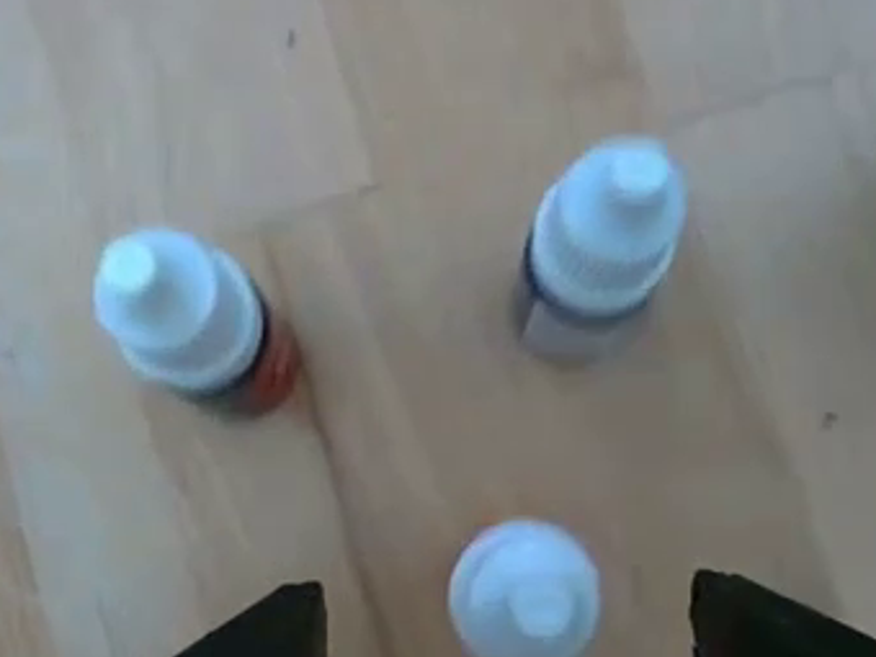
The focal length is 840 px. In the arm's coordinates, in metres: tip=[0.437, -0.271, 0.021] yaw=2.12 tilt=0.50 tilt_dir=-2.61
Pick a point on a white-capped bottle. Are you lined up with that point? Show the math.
White-capped bottle: pixel (524, 599)
Going straight down, the gripper lands at: (503, 597)
Gap right in the picture ≈ -0.001 m
Gap up in the picture ≈ 0.001 m
Picture right, in the arm's axes = (cos(yaw), sin(yaw)) = (cos(2.12), sin(2.12)) = (-0.522, 0.853)
Picture up, in the arm's axes = (-sin(yaw), cos(yaw)) = (-0.853, -0.522)
Move = gap right × picture right + gap up × picture up = -0.001 × (-0.522, 0.853) + 0.001 × (-0.853, -0.522) = (0.000, -0.001) m
Target = tip + move = (0.437, -0.271) + (0.000, -0.001) = (0.437, -0.272) m
Length of the move = √(0.000² + (-0.001)²) = 0.001 m
Lined up (within 0.02 m)? 0.001 < 0.02, so yes
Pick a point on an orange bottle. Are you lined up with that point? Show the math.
Orange bottle: pixel (189, 320)
Going straight down, the gripper lands at: (503, 597)
Gap right in the picture ≈ -0.037 m
Gap up in the picture ≈ 0.032 m
Picture right, in the arm's axes = (cos(yaw), sin(yaw)) = (cos(2.12), sin(2.12)) = (-0.522, 0.853)
Picture up, in the arm's axes = (-sin(yaw), cos(yaw)) = (-0.853, -0.522)
Move = gap right × picture right + gap up × picture up = -0.037 × (-0.522, 0.853) + 0.032 × (-0.853, -0.522) = (-0.008, -0.048) m
Target = tip + move = (0.437, -0.271) + (-0.008, -0.048) = (0.429, -0.319) m
Length of the move = √((-0.008)² + (-0.048)²) = 0.049 m
Lined up (within 0.02 m)? 0.049 ≥ 0.02, so no
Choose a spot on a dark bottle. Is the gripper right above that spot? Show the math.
Dark bottle: pixel (601, 248)
Going straight down, the gripper lands at: (503, 597)
Gap right in the picture ≈ 0.010 m
Gap up in the picture ≈ 0.039 m
Picture right, in the arm's axes = (cos(yaw), sin(yaw)) = (cos(2.12), sin(2.12)) = (-0.522, 0.853)
Picture up, in the arm's axes = (-sin(yaw), cos(yaw)) = (-0.853, -0.522)
Move = gap right × picture right + gap up × picture up = 0.010 × (-0.522, 0.853) + 0.039 × (-0.853, -0.522) = (-0.038, -0.012) m
Target = tip + move = (0.437, -0.271) + (-0.038, -0.012) = (0.399, -0.283) m
Length of the move = √((-0.038)² + (-0.012)²) = 0.040 m
Lined up (within 0.02 m)? 0.040 ≥ 0.02, so no
